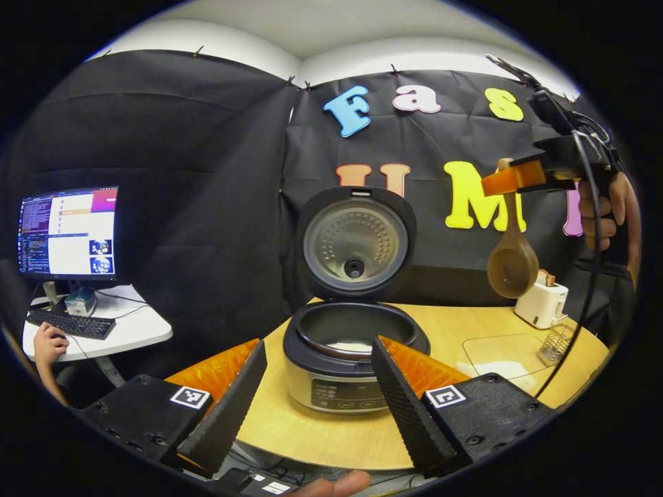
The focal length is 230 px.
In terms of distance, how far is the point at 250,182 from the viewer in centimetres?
86.8

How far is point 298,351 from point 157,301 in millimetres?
744

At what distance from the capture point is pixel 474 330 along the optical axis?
0.511 meters

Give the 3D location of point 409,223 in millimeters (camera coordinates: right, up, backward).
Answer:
(134, 49, -359)

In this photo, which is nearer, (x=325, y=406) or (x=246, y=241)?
(x=325, y=406)

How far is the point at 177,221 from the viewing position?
0.674 metres

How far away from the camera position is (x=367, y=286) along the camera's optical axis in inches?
16.13

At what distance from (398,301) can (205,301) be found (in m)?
0.792

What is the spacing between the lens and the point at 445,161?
27.08 inches

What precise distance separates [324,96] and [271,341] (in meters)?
1.281

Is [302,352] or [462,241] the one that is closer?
[302,352]

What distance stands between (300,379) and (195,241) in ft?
2.417

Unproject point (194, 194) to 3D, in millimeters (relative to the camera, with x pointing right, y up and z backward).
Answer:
(-526, 240, -701)

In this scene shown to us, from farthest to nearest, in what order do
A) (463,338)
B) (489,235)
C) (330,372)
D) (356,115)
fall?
(356,115), (489,235), (463,338), (330,372)

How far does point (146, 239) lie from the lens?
592 mm

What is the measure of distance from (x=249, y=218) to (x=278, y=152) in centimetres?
40.7

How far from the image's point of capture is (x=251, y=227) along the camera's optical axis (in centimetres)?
89.4

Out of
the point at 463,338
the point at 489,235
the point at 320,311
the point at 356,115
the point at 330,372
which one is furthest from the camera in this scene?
the point at 356,115

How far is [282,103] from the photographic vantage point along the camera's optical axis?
2.983 ft

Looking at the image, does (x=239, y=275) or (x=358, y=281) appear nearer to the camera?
(x=358, y=281)

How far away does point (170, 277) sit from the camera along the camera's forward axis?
2.204ft

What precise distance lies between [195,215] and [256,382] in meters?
0.818

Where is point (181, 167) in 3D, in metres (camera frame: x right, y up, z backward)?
(-0.558, 0.349, -0.624)
